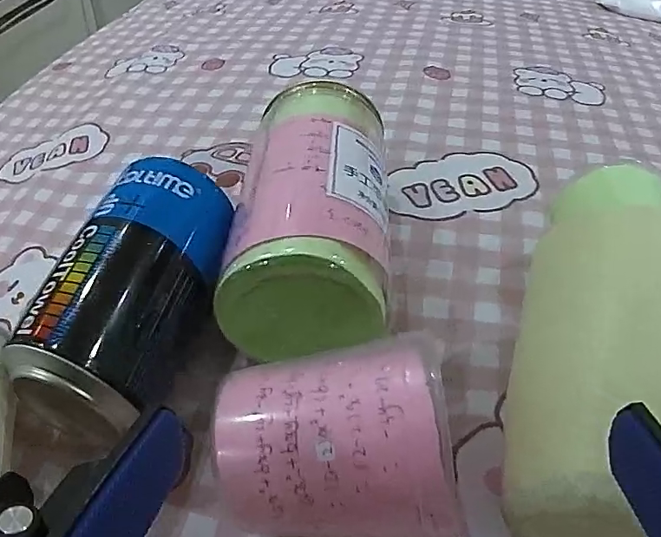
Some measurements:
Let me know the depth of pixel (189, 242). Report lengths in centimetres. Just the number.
22.1
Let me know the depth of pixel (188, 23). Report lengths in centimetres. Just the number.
54.0
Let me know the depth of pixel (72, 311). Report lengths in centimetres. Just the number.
17.4
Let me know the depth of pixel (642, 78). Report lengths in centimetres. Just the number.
40.8
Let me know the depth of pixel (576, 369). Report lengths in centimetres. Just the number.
14.2
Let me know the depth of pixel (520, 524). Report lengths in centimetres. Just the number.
14.0
